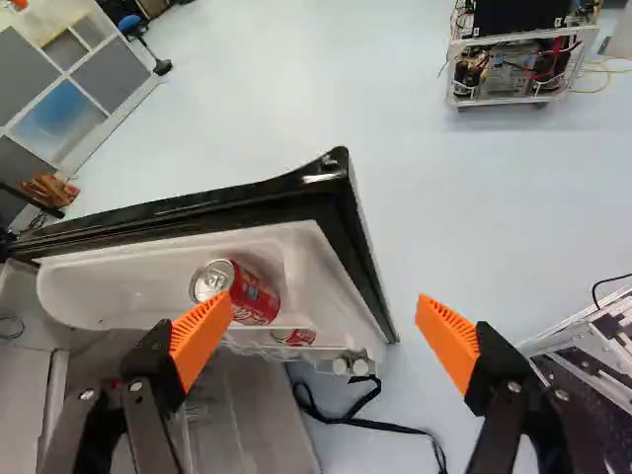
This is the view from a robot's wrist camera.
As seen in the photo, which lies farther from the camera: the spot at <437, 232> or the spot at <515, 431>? the spot at <437, 232>
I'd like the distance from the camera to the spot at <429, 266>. 901 mm
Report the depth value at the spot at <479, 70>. 1070 mm
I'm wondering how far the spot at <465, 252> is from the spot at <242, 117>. 1992 mm
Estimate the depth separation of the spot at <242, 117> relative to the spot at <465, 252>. 1078 mm
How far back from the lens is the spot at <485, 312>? 774 mm
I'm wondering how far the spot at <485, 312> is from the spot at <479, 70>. 1106 mm
